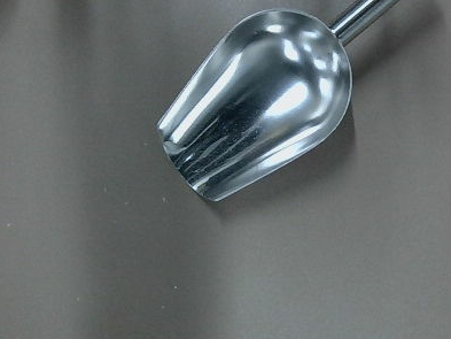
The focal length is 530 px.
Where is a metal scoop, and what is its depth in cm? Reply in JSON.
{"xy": [269, 94], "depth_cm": 35.9}
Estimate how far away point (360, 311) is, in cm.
36.8
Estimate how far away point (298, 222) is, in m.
0.375
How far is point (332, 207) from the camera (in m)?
0.376
